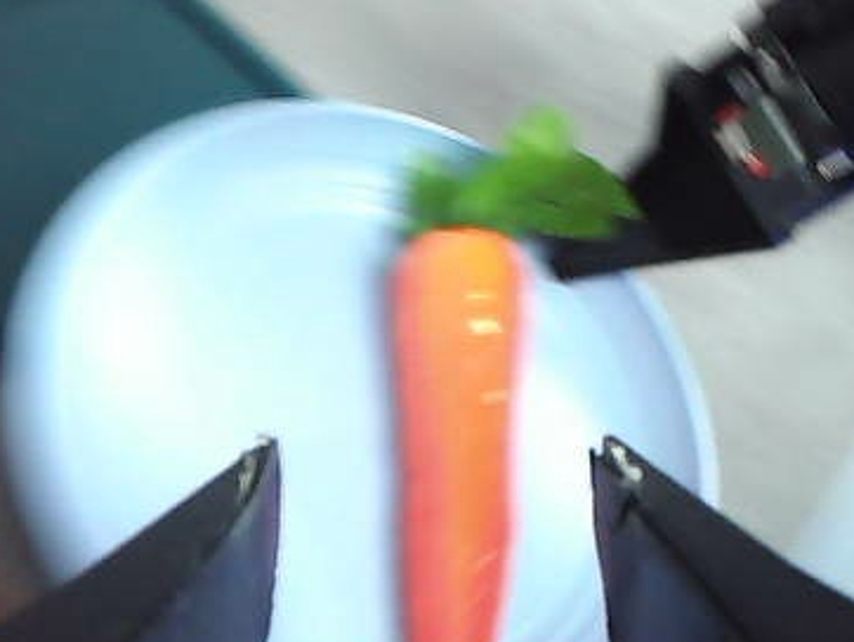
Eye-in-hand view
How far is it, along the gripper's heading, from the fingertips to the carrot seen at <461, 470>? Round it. 6 inches
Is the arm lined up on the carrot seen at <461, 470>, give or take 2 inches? no
